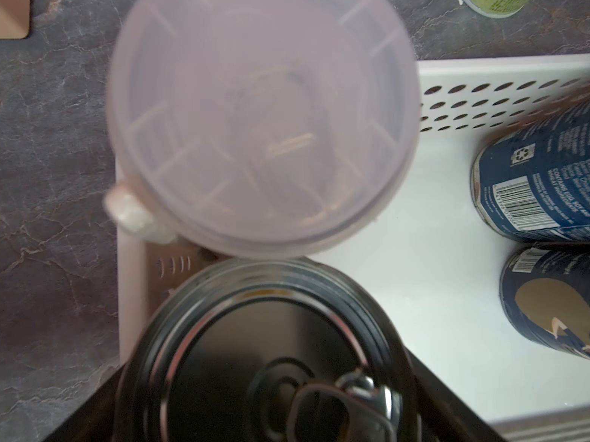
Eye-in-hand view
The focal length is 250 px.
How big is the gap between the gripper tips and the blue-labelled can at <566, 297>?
19.7 cm

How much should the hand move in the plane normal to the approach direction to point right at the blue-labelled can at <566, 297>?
right by 18.7 cm; down by 2.7 cm

